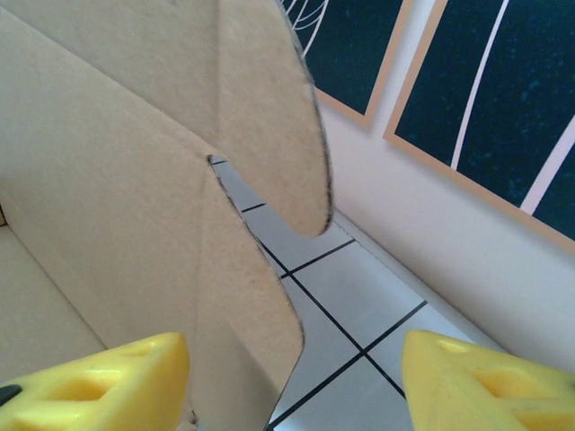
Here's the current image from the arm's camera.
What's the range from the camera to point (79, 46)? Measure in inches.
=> Roughly 4.4 in.
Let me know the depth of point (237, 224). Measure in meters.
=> Roughly 0.094 m.
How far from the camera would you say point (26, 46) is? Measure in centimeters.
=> 14.0 cm, roughly.
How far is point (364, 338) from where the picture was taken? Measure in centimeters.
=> Close to 30.7 cm.
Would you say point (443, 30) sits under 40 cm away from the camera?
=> Yep
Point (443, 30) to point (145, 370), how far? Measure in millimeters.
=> About 345 mm apart.
